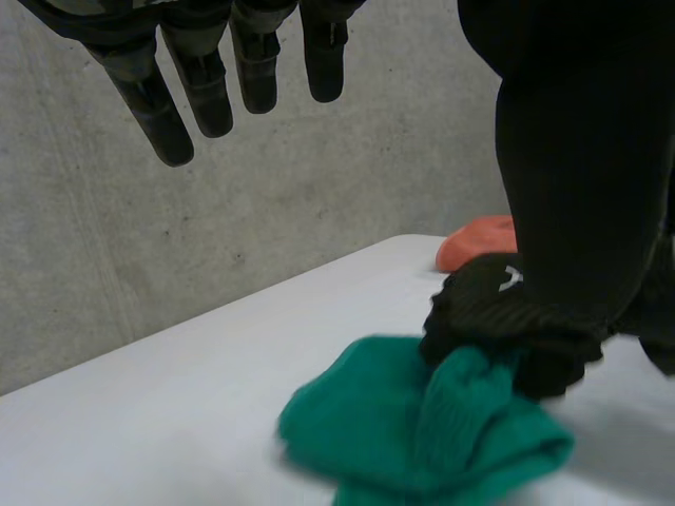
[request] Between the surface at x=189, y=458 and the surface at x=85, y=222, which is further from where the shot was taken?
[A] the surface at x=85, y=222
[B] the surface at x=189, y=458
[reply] A
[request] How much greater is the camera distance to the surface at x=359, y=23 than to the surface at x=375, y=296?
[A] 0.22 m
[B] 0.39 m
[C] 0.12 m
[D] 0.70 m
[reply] A
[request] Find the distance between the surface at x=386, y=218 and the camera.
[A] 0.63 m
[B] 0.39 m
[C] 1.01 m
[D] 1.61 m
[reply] C
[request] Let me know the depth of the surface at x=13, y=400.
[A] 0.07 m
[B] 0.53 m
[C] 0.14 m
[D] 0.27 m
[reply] B
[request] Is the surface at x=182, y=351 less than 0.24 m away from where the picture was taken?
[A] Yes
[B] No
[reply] B
